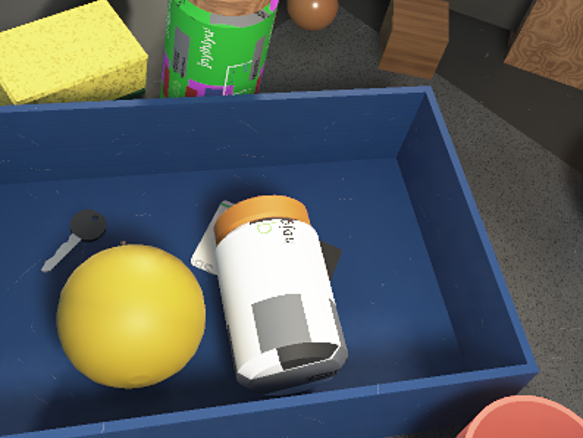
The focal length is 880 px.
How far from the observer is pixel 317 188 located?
23.71 inches

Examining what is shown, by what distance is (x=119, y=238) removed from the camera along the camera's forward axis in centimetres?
55.4

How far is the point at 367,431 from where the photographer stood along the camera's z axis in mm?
501

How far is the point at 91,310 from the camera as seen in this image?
0.447m

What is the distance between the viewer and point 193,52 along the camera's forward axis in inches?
20.84

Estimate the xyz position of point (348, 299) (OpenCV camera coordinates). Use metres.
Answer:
(0.036, 0.050, 0.560)

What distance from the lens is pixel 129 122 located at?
53.4cm

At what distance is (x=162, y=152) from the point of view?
56.6 cm

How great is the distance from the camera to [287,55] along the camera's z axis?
0.669 meters

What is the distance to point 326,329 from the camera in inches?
18.82

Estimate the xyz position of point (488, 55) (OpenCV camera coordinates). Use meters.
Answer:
(0.159, -0.133, 0.708)
